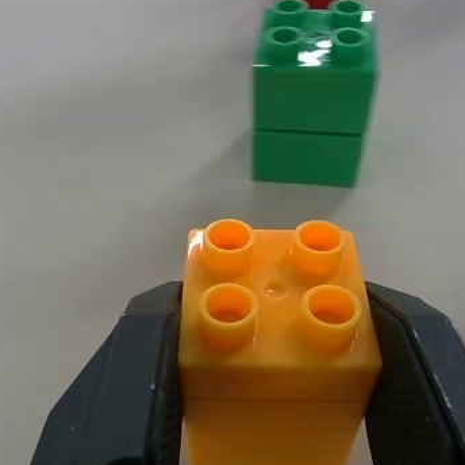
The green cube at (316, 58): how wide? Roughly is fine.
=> 3 centimetres, roughly.
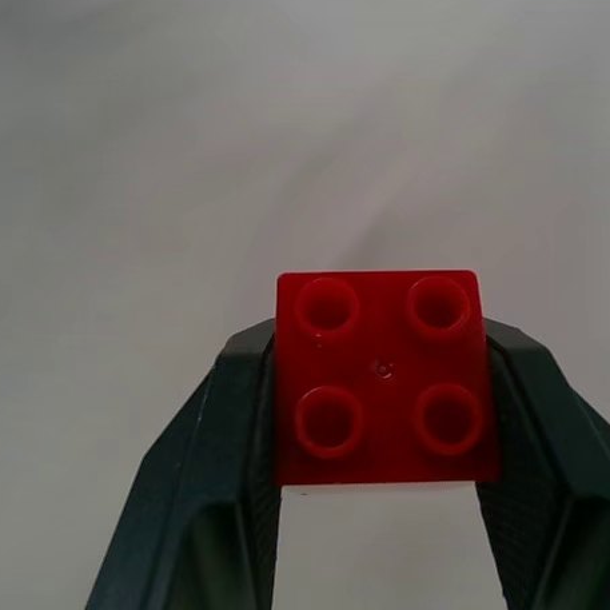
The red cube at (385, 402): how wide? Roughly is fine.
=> 3 centimetres, roughly.
